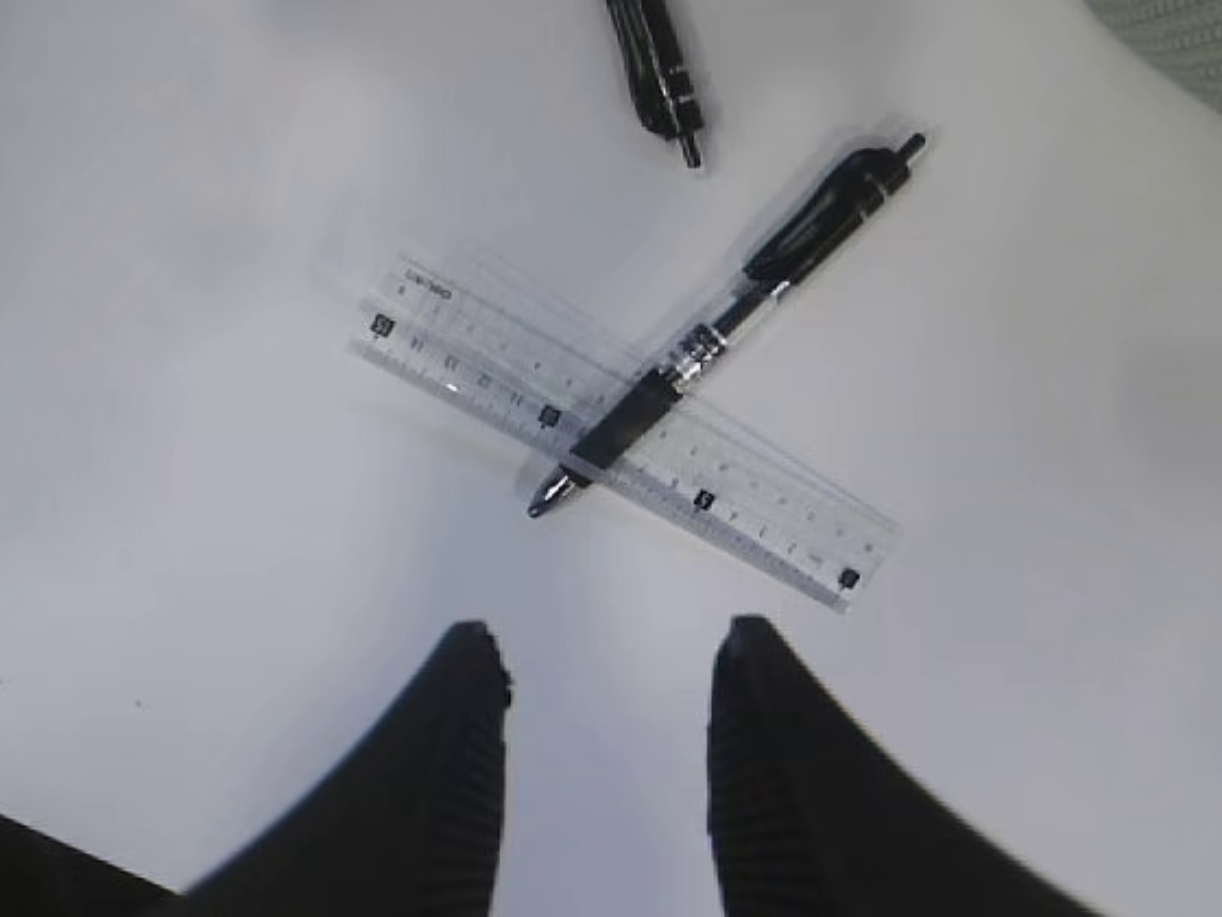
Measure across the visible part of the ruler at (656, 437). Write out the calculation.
Physical span ≈ 16.2 cm
Opposite edges: (374, 286), (882, 558)
Span in the image = √((882 − 374)² + (558 − 286)²) = 576 px
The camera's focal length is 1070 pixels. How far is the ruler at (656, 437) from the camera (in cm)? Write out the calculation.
Distance = focal length × physical span ÷ span in the image = 1070 × 16.2 ÷ 576 = 30.1 cm
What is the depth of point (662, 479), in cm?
30.3
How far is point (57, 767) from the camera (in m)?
0.316
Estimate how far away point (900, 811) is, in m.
0.079
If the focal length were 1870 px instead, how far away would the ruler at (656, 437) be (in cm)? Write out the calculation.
Distance = focal length × physical span ÷ span in the image = 1870 × 16.2 ÷ 576 = 52.6 cm
